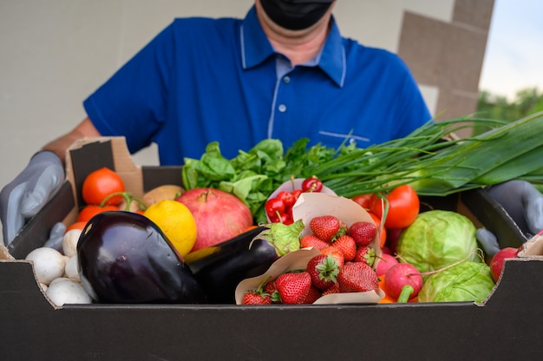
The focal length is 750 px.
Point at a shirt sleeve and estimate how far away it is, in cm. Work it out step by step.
Pixel: (135, 95)
Endpoints: (112, 135), (172, 24)
Apparent size = √((172 − 112)² + (135 − 24)²) = 126 px
Real size ≈ 24.2 cm
Depth = focal length × real size / apparent size = 750 × 24.2 / 126 = 144.0 cm
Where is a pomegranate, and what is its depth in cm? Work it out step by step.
Pixel: (216, 215)
Endpoints: (177, 197), (245, 229)
Apparent size = √((245 − 177)² + (229 − 197)²) = 75 px
Real size ≈ 10.4 cm
Depth = focal length × real size / apparent size = 750 × 10.4 / 75 = 104.0 cm
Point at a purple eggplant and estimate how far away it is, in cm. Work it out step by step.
Pixel: (133, 262)
Endpoints: (80, 236), (206, 301)
Apparent size = √((206 − 80)² + (301 − 236)²) = 142 px
Real size ≈ 15.6 cm
Depth = focal length × real size / apparent size = 750 × 15.6 / 142 = 82.4 cm
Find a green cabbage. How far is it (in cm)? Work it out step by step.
Pixel: (458, 284)
Endpoints: (419, 292), (492, 278)
Apparent size = √((492 − 419)² + (292 − 278)²) = 74 px
Real size ≈ 9.4 cm
Depth = focal length × real size / apparent size = 750 × 9.4 / 74 = 95.3 cm
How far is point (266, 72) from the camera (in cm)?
144.6
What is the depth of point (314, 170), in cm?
113.0
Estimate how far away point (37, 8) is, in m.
1.689
